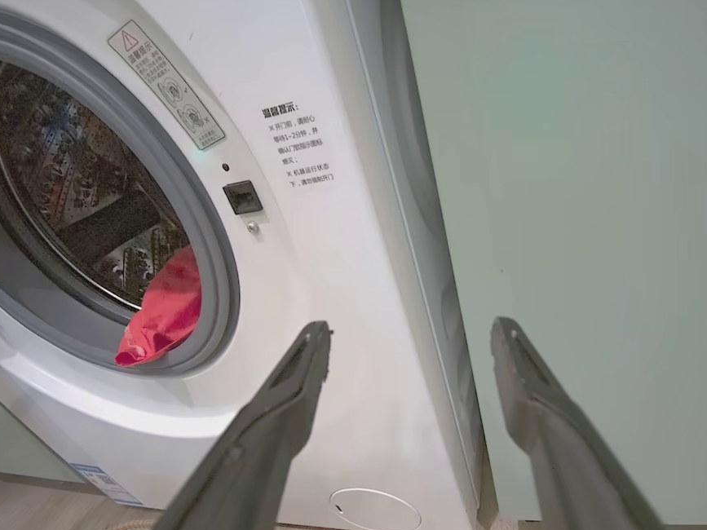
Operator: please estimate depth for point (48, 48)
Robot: 26.7 cm
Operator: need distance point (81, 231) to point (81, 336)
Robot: 21.0 cm
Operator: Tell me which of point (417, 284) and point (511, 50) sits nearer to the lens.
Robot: point (511, 50)
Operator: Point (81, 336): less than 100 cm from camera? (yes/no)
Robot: yes
